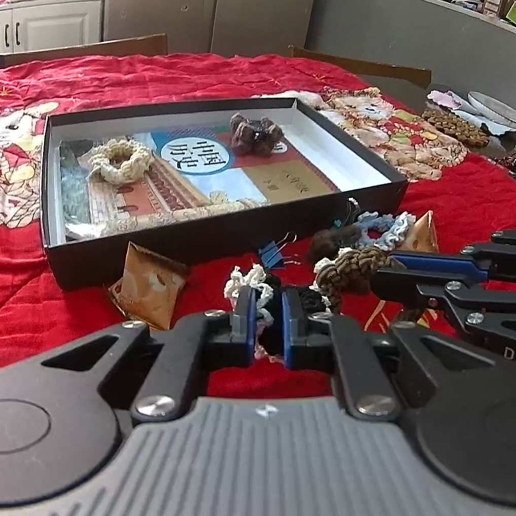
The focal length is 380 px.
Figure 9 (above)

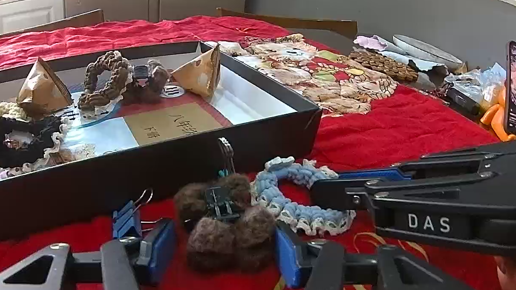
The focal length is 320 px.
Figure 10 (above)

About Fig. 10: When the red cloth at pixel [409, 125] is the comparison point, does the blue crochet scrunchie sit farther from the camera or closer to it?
Closer.
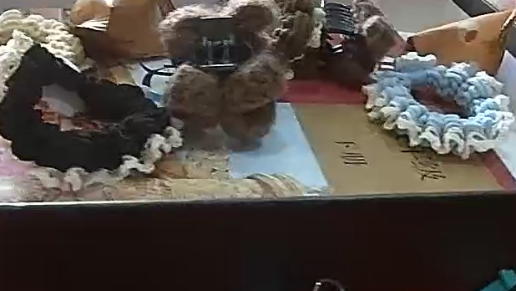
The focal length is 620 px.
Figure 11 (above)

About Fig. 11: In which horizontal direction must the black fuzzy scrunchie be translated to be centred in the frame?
Right.
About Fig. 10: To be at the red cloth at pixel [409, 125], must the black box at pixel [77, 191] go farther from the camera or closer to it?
Farther.
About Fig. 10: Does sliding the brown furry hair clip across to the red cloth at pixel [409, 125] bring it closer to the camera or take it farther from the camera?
Farther.
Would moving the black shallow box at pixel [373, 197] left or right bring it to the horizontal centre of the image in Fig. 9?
Left.
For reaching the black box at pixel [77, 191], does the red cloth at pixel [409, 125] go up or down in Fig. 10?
Down.
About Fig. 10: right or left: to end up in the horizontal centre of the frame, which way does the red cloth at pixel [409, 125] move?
Left.
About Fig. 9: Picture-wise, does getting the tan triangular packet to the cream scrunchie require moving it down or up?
Up.
